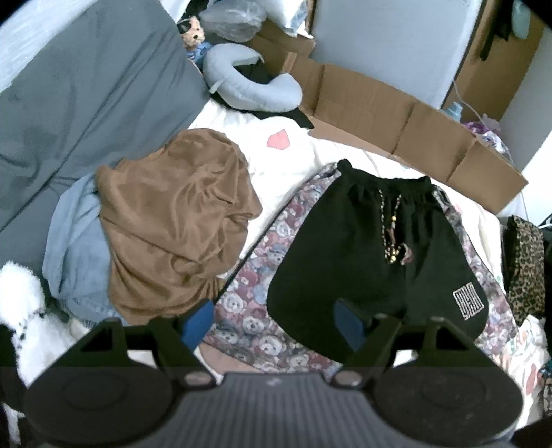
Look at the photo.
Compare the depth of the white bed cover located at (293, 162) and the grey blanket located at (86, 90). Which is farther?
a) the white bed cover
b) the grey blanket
a)
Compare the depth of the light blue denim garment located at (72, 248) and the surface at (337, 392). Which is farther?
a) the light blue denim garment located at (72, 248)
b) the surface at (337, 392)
a)
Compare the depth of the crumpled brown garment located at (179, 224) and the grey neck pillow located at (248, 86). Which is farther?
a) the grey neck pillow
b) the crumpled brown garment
a)
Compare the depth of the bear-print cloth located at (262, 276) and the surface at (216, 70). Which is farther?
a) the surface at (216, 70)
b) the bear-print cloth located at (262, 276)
a)
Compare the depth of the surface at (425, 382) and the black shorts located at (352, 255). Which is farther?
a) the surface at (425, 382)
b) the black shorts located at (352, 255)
b)
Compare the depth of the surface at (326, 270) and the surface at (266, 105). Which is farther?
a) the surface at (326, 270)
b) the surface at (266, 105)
b)
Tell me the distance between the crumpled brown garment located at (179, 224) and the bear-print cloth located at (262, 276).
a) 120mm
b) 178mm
b)
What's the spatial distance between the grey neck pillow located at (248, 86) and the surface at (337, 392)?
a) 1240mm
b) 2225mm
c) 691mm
c)
